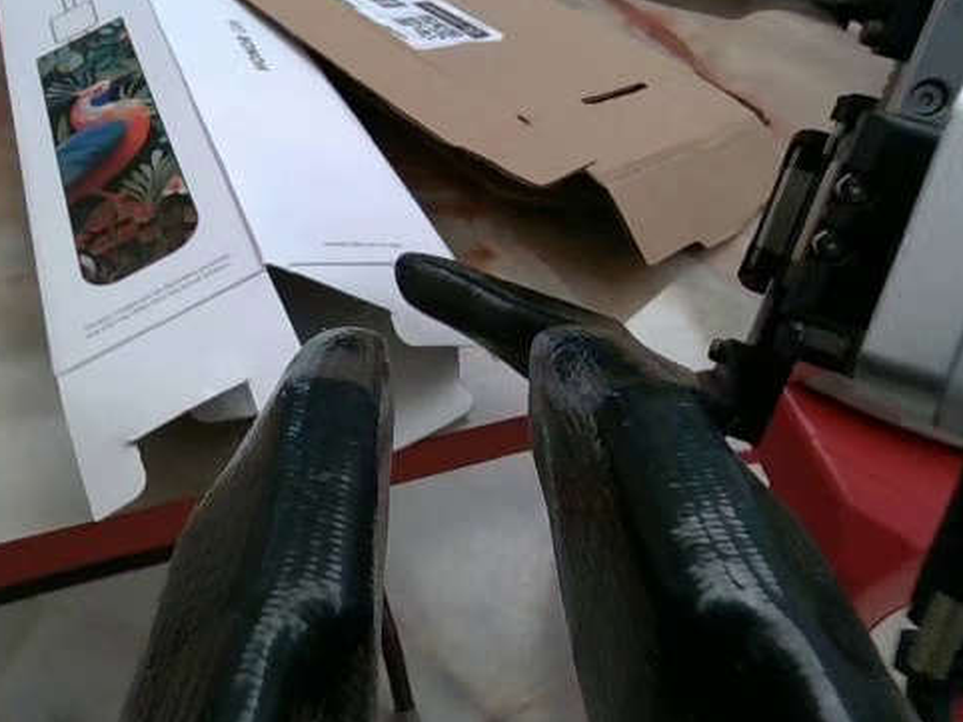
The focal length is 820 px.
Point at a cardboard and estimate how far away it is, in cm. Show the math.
Pixel: (130, 47)
Opposite edges: (24, 182), (344, 106)
Apparent span = sqrt((344 - 24)**2 + (182 - 106)**2) = 329 px
True span ~ 10.4 cm
Distance from the camera = focal length * true span / apparent span = 820 * 10.4 / 329 = 25.9 cm
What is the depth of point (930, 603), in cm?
11.6
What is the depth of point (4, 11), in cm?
32.8
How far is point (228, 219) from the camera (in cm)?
21.5
